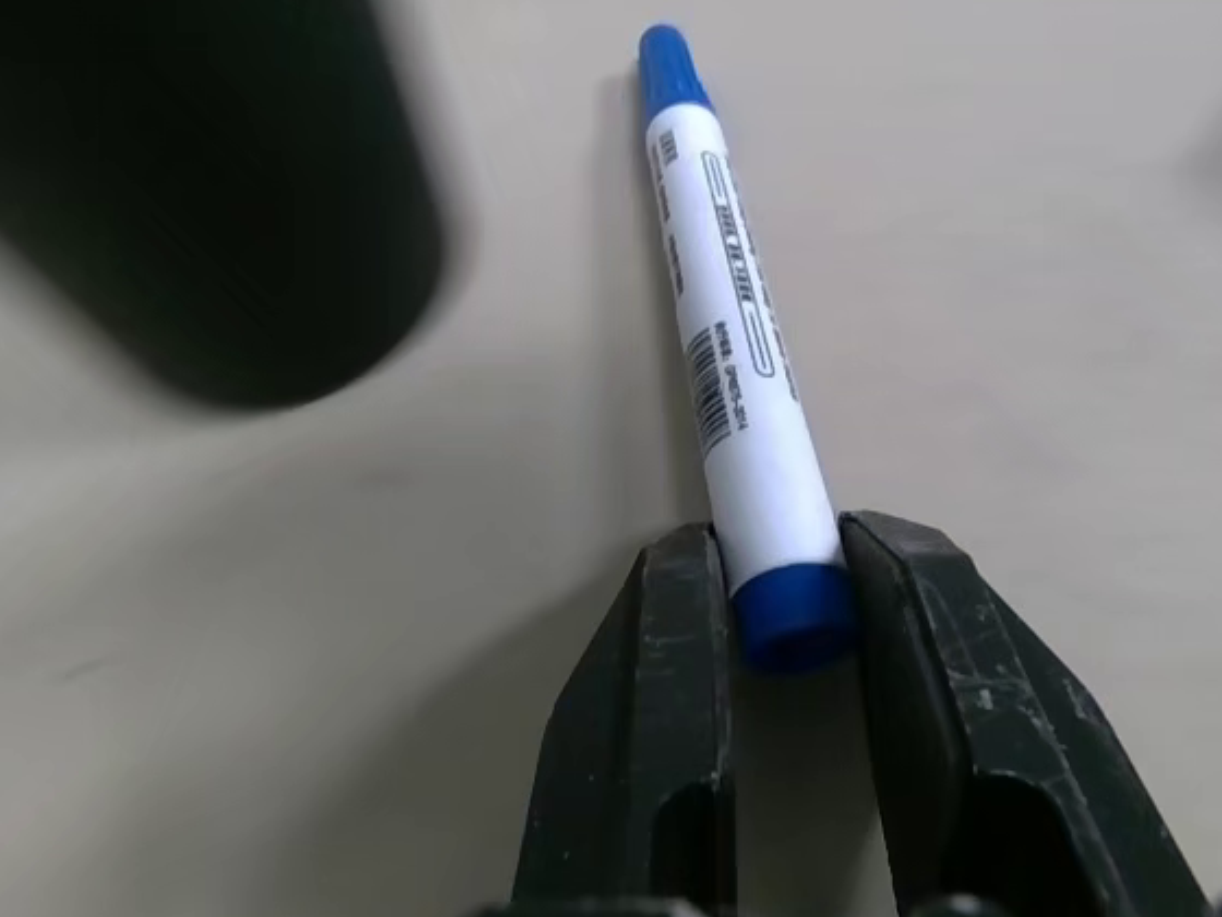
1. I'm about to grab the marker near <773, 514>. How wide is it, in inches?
0.5 inches.
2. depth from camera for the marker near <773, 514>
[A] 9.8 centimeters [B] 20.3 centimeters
[A]
